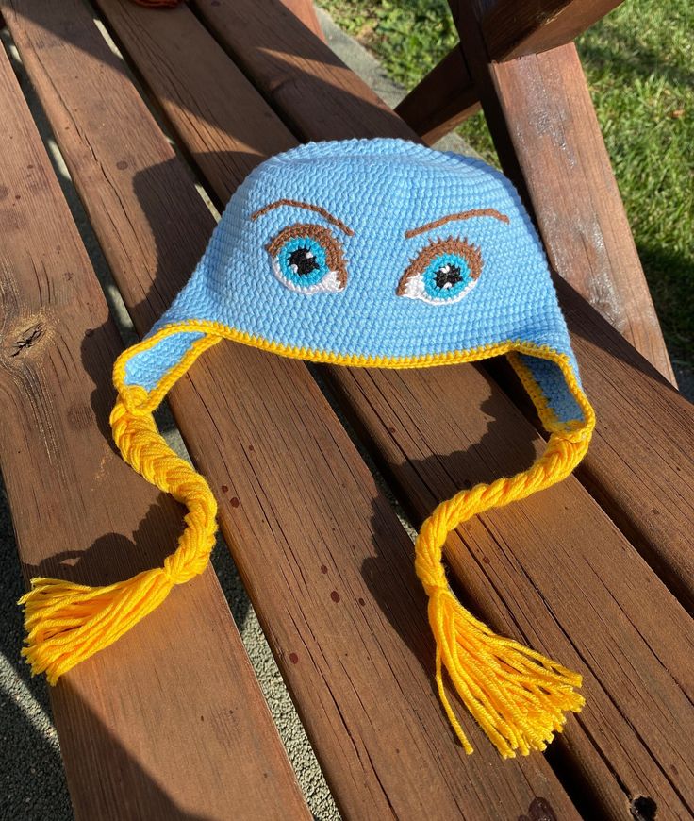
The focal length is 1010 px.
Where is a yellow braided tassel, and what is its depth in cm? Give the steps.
Pixel: (471, 646)
Endpoints: (497, 479), (505, 757)
Apparent span = √((505 - 497)² + (757 - 479)²) = 278 px
Physical span ≈ 13.7 cm
Distance from the camera = focal length × physical span / apparent span = 1010 × 13.7 / 278 = 49.8 cm
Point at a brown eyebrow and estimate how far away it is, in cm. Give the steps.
Pixel: (457, 217)
Endpoints: (404, 232), (504, 214)
Apparent span = √((504 - 404)² + (232 - 214)²) = 102 px
Physical span ≈ 5.8 cm
Distance from the camera = focal length × physical span / apparent span = 1010 × 5.8 / 102 = 57.4 cm
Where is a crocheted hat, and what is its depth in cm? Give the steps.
Pixel: (353, 309)
Endpoints: (409, 143), (466, 747)
Apparent span = √((466 - 409)² + (747 - 143)²) = 607 px
Physical span ≈ 34.8 cm
Distance from the camera = focal length × physical span / apparent span = 1010 × 34.8 / 607 = 57.9 cm
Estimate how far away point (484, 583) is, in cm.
53.3
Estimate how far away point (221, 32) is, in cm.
82.3
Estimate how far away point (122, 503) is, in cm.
55.4
